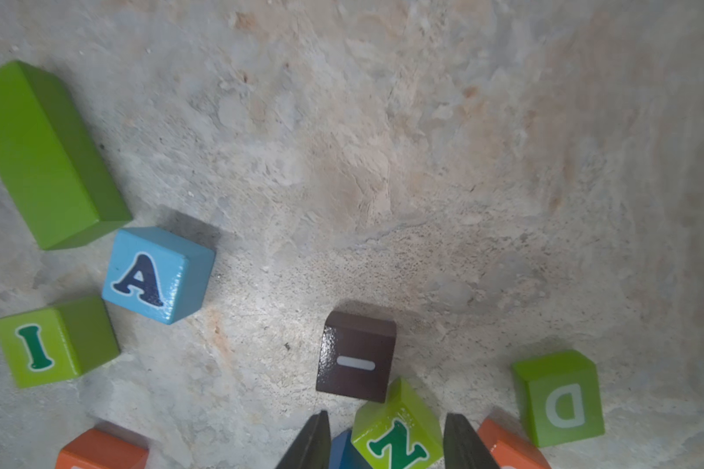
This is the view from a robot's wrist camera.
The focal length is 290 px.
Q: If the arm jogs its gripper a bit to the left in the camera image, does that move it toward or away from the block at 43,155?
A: toward
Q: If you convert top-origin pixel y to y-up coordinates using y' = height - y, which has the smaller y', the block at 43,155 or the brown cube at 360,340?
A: the brown cube
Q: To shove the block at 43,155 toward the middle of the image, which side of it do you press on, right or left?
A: left
